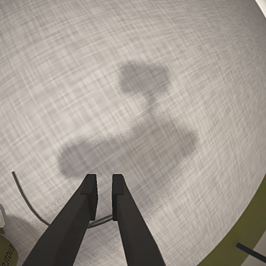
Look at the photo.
distance camera the spot at pixel (44, 213)
(Unit: centimeters) -> 14.8
Is the spot at pixel (27, 202) more than 20 centimetres from where the picture was taken? -> nope
Between the spot at pixel (32, 105) and the spot at pixel (190, 162), which is further from where the shot was taken? -> spot at pixel (190, 162)
